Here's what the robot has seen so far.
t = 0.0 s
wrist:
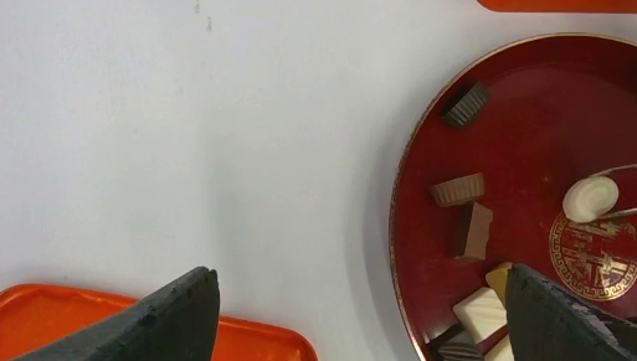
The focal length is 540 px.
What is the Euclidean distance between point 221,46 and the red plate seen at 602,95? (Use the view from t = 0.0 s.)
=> I get 10.8 inches.
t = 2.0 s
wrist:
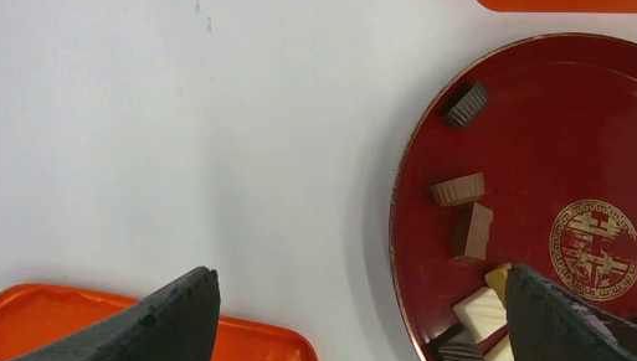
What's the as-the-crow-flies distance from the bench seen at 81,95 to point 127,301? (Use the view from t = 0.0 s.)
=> 5.2 inches
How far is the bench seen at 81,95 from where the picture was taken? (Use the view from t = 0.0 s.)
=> Depth: 13.6 inches.
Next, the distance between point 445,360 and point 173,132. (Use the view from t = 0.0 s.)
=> My estimate is 8.5 inches.
